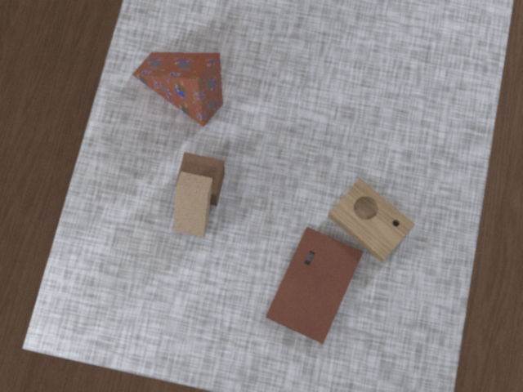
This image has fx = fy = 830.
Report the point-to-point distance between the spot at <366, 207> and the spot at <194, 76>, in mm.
295 mm
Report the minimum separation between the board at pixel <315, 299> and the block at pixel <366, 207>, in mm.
7 mm
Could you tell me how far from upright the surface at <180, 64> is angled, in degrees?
37°
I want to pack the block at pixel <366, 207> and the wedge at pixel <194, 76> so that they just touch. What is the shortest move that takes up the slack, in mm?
210 mm
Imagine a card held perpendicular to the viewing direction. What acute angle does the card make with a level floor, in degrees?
15°
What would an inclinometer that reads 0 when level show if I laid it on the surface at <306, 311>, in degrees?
0°
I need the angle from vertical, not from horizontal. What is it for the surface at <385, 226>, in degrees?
90°
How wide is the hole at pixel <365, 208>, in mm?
32 mm
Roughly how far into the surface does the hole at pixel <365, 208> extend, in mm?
11 mm
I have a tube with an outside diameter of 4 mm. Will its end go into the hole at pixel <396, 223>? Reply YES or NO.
YES
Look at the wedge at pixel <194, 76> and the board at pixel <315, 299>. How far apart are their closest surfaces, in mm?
199 mm
